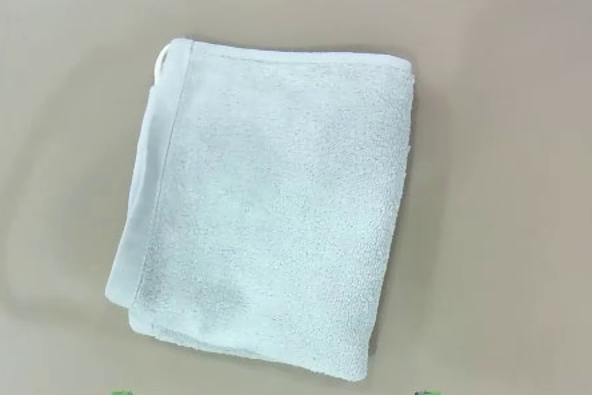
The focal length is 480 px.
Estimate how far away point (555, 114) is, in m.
0.245
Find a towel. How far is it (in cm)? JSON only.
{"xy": [271, 163], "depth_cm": 30.1}
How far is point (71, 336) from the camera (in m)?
0.377
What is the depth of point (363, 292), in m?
0.299
